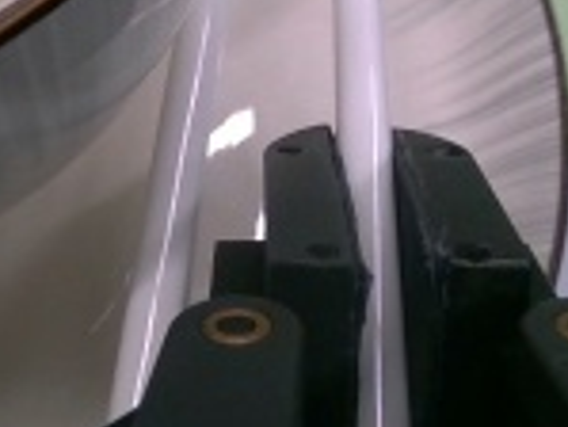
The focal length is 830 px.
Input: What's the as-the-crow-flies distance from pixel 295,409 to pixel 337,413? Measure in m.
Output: 0.018 meters
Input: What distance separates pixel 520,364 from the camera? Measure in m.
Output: 0.072 meters
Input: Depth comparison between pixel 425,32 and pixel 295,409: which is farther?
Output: Pixel 425,32
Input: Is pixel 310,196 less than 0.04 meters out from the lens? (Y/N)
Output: N
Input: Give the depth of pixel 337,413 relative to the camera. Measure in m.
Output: 0.080 meters
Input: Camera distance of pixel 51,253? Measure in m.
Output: 0.133 meters
